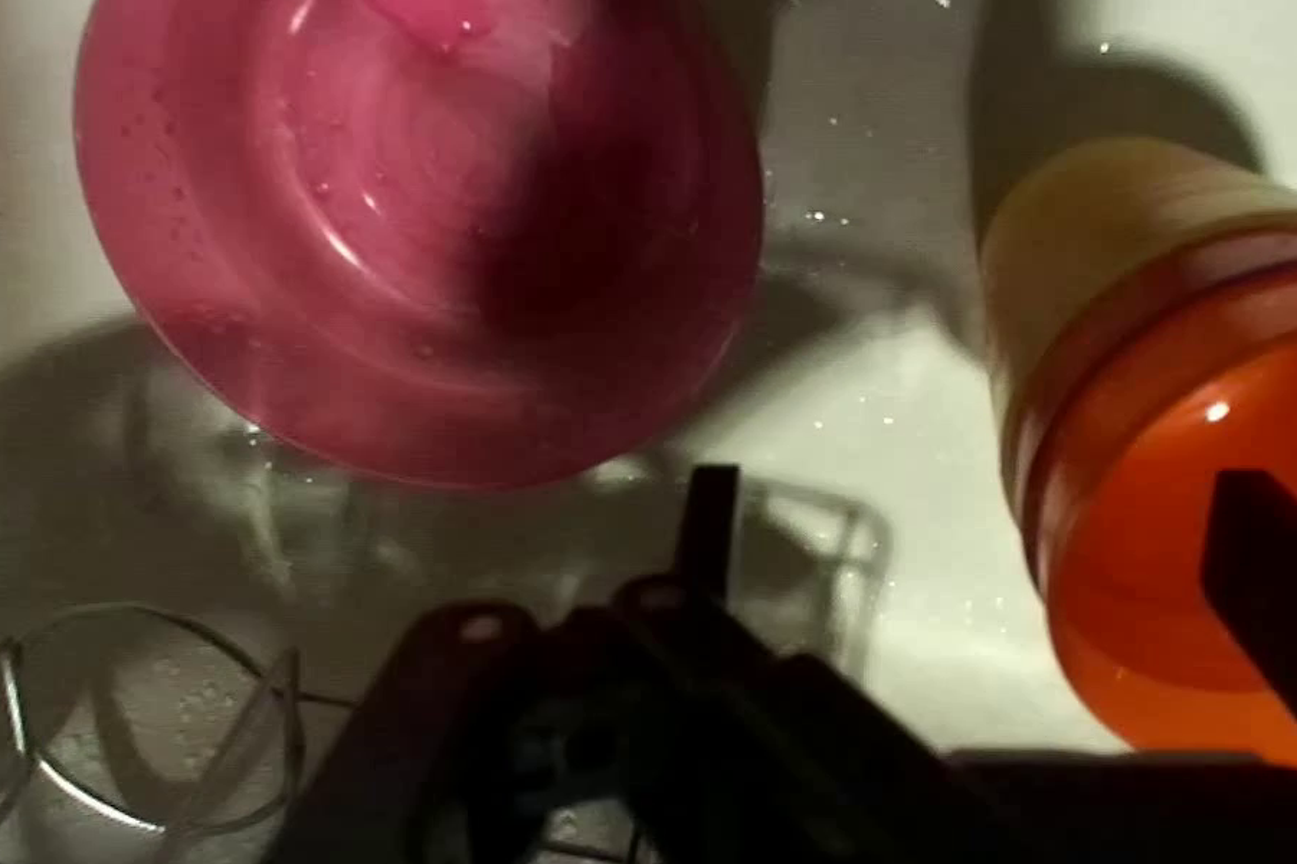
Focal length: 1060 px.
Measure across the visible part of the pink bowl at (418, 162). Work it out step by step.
True span ~ 12.3 cm
Opposite edges: (84, 186), (759, 186)
Span in the image = 759 - 84 = 675 px
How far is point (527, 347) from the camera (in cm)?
24.6
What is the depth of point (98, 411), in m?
0.235
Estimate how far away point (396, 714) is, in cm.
9.8
